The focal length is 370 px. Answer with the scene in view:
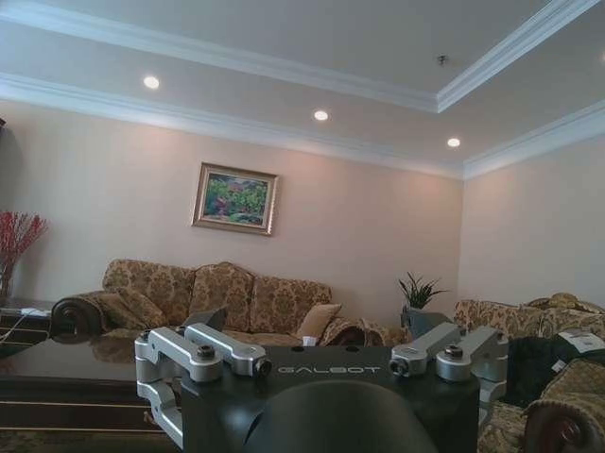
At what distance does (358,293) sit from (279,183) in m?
1.385

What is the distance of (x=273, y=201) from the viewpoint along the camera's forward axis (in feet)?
12.129

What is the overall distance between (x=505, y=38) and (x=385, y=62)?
0.771 m

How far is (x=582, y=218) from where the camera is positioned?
277.1 centimetres

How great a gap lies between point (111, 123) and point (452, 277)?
3839 mm

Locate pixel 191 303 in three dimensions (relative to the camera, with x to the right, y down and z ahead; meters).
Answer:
(-0.908, 0.631, 3.180)

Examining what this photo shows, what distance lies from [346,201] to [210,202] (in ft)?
4.566

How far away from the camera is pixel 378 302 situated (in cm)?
383.6

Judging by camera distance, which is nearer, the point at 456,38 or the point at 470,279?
the point at 456,38

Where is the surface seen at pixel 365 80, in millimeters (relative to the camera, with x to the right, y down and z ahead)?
(548, -1205, 2953)

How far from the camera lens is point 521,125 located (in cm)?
319.2

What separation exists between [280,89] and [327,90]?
0.389 metres

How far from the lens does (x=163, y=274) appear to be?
10.444ft

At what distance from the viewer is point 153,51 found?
2655 mm

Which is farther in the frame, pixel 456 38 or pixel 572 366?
pixel 456 38

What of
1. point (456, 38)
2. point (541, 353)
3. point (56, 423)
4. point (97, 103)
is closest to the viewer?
point (56, 423)

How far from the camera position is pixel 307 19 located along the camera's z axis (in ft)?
7.594

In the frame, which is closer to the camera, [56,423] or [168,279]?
[56,423]

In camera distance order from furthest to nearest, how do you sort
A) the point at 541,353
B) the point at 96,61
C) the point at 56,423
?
the point at 96,61 → the point at 541,353 → the point at 56,423

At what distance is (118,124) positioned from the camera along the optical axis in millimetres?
3475

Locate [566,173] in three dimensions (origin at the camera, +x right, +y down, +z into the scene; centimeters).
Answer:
(218.7, -46.6, 295.8)

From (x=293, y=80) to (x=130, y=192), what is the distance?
1818mm

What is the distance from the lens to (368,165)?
13.089 feet
